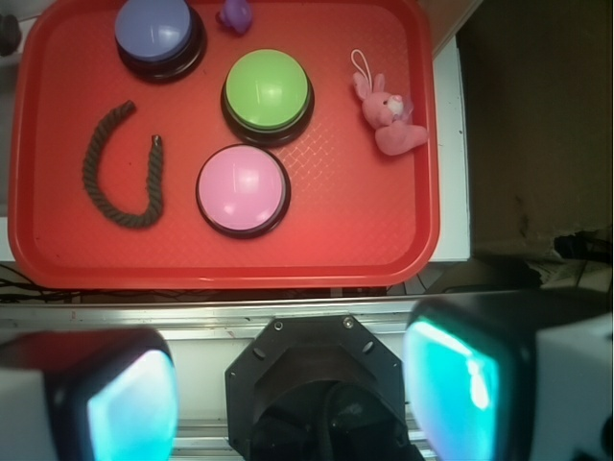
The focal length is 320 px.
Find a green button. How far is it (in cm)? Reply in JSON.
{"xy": [270, 88], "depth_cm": 26.7}
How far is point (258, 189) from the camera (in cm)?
26.8
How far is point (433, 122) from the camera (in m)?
0.29
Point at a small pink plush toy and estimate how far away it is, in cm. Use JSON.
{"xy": [389, 117], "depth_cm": 27.6}
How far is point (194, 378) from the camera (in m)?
0.28
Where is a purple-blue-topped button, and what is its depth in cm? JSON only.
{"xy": [157, 32], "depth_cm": 26.5}
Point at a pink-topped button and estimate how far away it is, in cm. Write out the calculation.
Pixel: (241, 185)
Edge pixels: (197, 191), (289, 191)
Size in pixels = 289 - 197 = 92 px
True size: about 7.9 cm
Distance = focal length * true size / size in pixels = 320 * 7.9 / 92 = 27.5 cm
